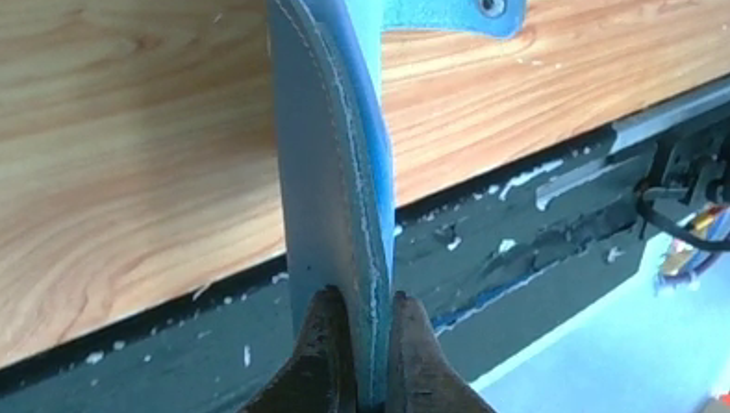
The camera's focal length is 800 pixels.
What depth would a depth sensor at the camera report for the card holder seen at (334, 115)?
~11.4 centimetres
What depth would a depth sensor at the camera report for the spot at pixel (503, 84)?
~30.4 centimetres
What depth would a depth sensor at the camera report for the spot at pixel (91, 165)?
~19.8 centimetres
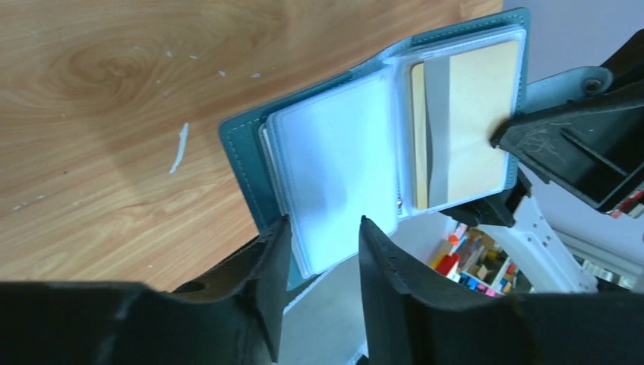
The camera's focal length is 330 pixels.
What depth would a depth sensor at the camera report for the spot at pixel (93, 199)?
~18.0 centimetres
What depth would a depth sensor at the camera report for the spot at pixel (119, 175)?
~18.5 centimetres
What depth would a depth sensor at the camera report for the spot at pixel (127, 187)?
~19.2 centimetres
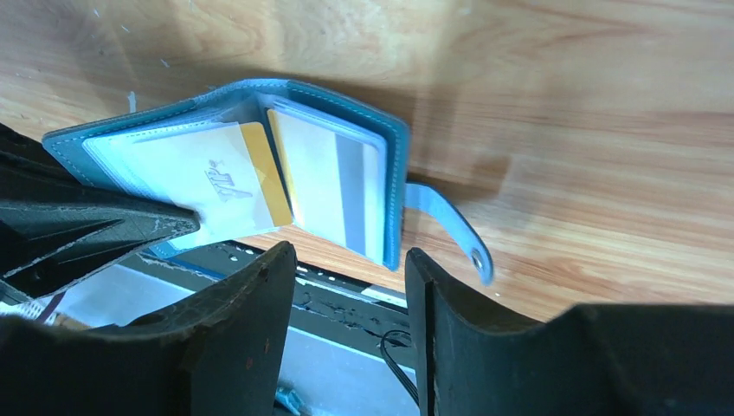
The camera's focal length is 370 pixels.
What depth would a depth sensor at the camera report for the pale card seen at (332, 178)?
~17.0 centimetres
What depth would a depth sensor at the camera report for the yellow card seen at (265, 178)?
~18.5 centimetres
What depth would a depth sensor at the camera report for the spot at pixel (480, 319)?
~7.2 centimetres
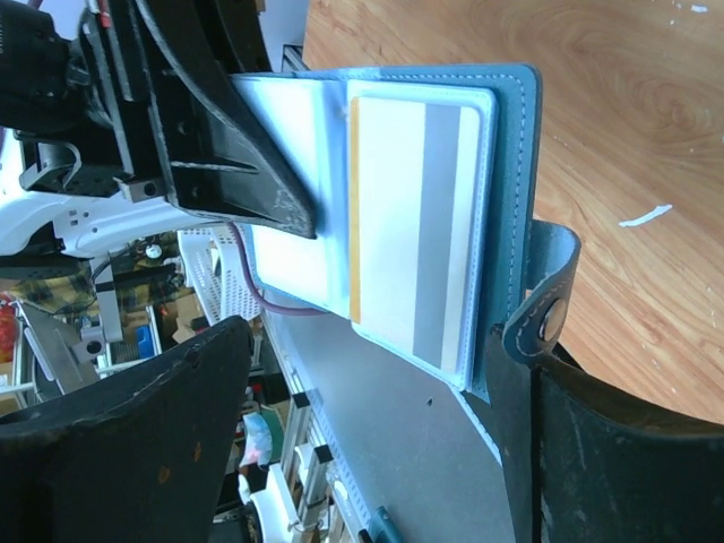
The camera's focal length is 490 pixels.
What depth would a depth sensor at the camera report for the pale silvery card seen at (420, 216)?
~15.5 centimetres
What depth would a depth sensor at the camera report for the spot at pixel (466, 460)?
~45.9 centimetres
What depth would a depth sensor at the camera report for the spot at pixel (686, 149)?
~24.4 centimetres
